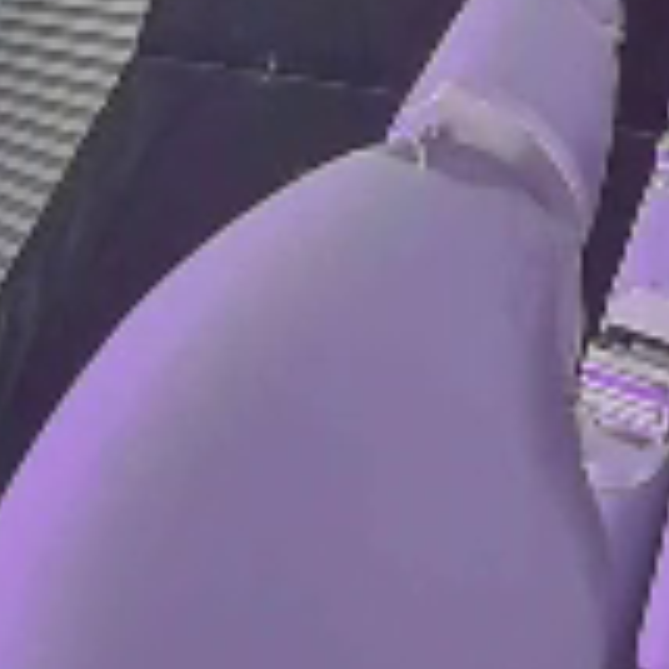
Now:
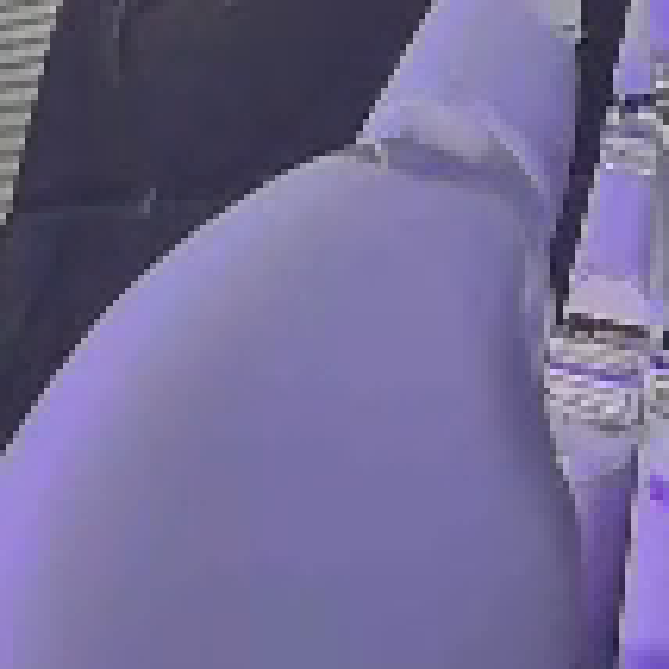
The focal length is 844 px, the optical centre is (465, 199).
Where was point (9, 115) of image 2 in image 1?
out of view
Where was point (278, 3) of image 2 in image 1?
out of view
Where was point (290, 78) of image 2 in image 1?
out of view
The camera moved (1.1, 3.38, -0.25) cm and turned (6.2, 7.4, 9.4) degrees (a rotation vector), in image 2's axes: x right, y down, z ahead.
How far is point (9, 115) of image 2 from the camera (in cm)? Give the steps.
Match in image 1: out of view, so can't triangulate
Estimated depth ≈ 119.3 cm
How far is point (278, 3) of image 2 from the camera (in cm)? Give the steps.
Match in image 1: out of view, so can't triangulate
Estimated depth ≈ 101.8 cm
